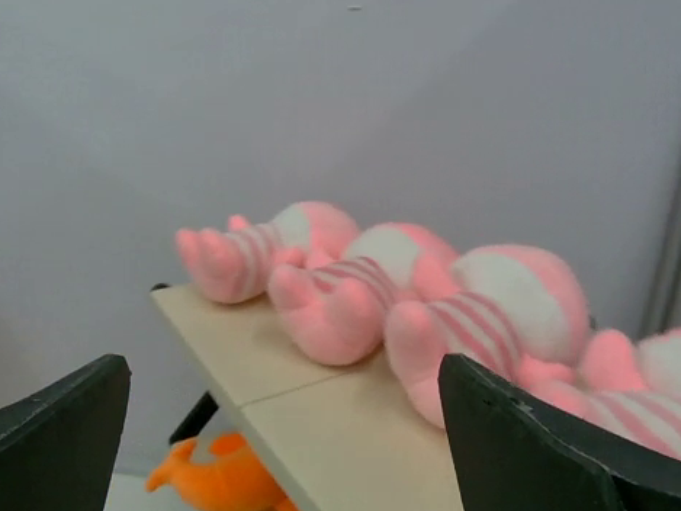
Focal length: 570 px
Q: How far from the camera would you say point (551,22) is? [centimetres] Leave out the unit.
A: 61.5
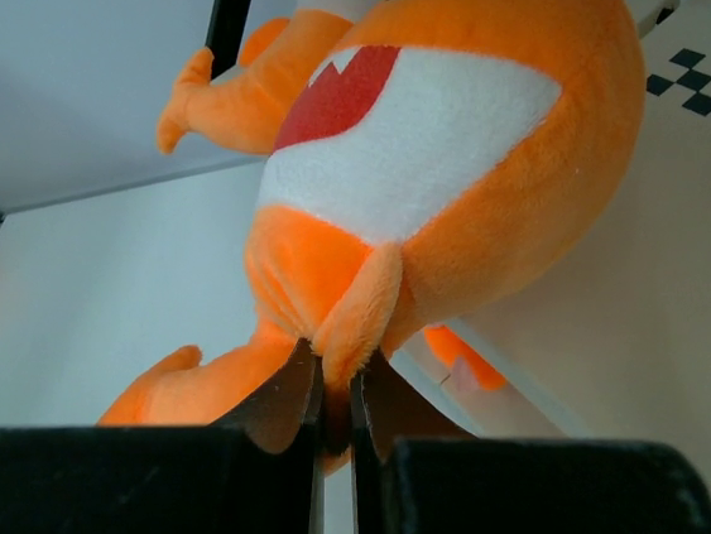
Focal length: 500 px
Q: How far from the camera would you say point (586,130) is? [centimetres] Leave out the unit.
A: 11.3
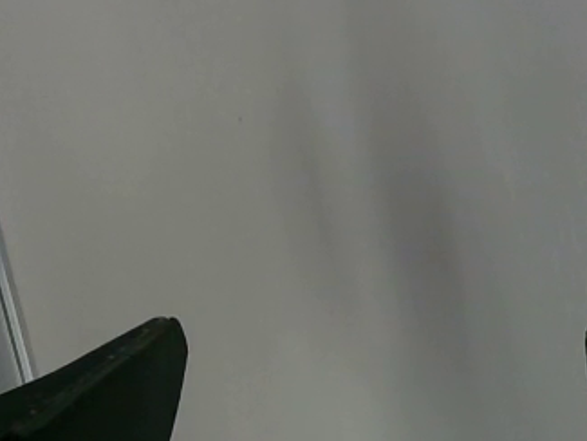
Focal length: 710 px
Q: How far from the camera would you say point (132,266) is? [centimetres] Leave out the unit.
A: 31.7
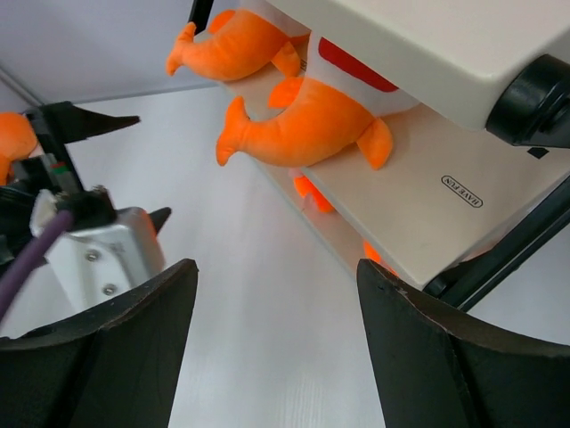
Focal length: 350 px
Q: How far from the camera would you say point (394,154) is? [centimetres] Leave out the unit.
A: 33.1
